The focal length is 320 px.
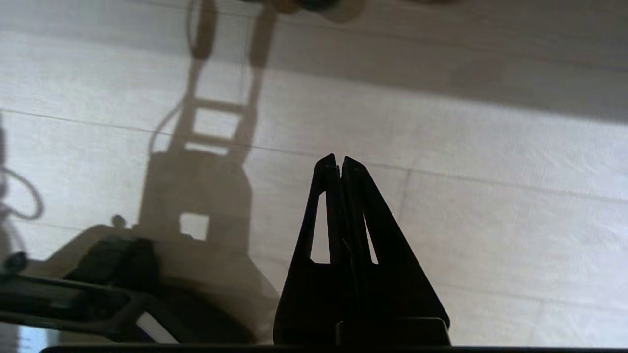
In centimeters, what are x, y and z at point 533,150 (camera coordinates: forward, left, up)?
(49.3, -34.5, 4.4)

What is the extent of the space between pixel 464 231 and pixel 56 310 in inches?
22.65

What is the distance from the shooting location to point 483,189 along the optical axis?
51.1 centimetres

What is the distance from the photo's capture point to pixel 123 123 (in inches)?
20.50

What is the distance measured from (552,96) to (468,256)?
283mm

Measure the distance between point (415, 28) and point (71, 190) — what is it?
634mm

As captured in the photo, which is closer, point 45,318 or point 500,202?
point 45,318

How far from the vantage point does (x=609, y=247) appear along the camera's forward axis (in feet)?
1.693

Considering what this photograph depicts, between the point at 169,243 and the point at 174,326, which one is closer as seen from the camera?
the point at 174,326

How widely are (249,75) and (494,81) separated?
0.374m

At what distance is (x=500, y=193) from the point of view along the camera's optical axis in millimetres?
511

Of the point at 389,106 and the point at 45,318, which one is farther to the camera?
the point at 389,106

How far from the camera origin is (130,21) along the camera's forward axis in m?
0.483

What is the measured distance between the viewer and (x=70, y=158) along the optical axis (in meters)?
0.540

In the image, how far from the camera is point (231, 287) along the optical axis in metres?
0.574

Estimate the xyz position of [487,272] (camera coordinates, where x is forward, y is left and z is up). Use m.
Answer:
(0.539, -0.296, -0.163)

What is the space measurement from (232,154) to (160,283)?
28.1 cm

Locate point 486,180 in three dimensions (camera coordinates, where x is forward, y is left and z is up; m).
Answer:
(0.508, -0.277, -0.003)

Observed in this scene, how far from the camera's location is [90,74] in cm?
50.5

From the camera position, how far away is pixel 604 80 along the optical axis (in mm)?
465

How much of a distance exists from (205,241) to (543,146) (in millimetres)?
581
